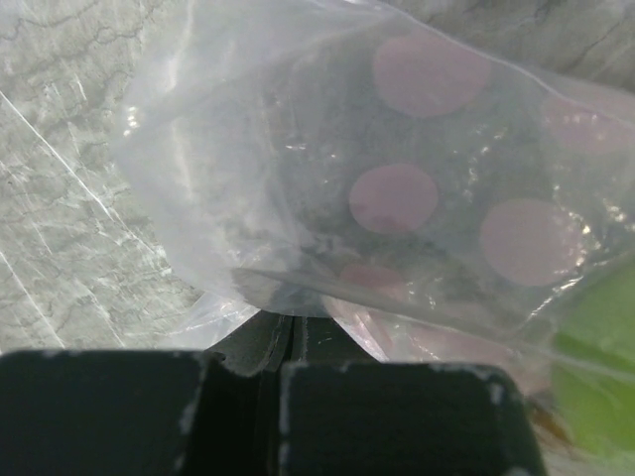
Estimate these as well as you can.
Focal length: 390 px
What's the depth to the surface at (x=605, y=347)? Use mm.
150 mm

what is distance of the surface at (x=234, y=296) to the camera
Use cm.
16.2 cm

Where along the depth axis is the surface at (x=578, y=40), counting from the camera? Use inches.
3.4 in

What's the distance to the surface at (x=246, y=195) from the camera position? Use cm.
13.0 cm

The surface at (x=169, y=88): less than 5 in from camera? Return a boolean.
True

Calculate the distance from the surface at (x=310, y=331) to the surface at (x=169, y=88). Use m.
0.076 m

